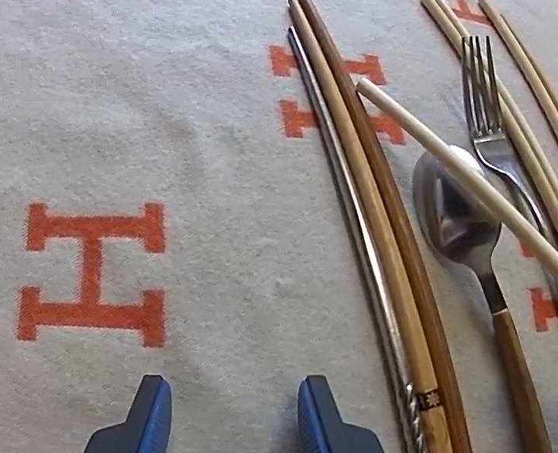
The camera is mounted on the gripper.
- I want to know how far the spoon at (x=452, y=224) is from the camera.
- About 15.4 centimeters
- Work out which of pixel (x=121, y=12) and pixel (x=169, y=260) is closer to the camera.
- Pixel (x=169, y=260)
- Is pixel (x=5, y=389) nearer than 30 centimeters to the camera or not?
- Yes
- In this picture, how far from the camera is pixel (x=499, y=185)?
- About 17.2 centimeters
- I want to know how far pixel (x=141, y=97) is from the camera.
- About 16.1 centimeters
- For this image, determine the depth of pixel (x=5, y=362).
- About 11.8 centimeters
